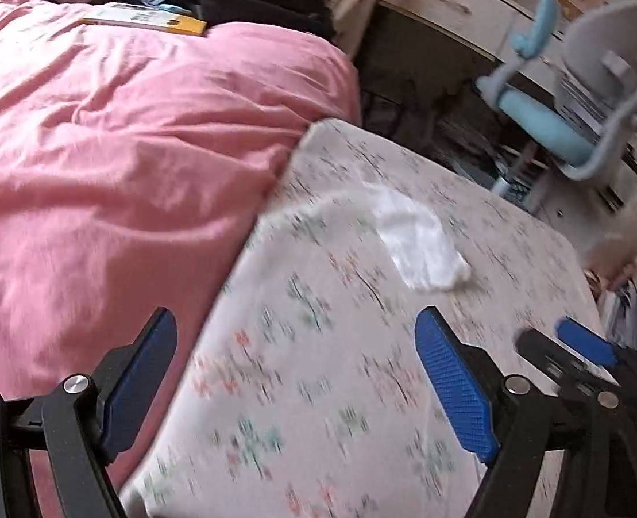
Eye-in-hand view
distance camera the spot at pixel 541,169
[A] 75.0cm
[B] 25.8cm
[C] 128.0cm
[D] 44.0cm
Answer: [C]
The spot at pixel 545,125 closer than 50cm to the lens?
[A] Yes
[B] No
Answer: [B]
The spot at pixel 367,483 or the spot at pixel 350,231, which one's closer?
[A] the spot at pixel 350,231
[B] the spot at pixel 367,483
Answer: [B]
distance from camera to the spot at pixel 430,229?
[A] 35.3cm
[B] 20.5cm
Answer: [A]
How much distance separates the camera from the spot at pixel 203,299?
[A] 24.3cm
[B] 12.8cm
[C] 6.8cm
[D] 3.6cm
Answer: [A]
